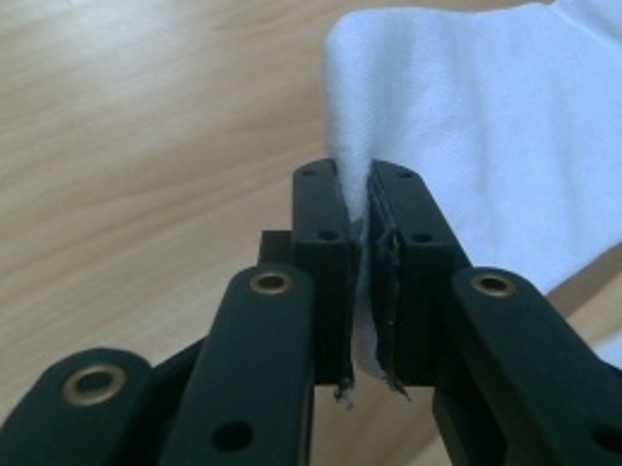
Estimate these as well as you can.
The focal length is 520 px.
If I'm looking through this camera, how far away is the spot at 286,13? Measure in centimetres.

Around 23.3 centimetres

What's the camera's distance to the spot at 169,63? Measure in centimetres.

Around 21.2 centimetres

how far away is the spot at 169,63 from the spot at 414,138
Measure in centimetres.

Around 12.7 centimetres

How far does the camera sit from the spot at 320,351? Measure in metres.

Around 0.088 metres

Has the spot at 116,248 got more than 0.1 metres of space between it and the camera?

Yep

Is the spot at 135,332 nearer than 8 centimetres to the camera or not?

Nope

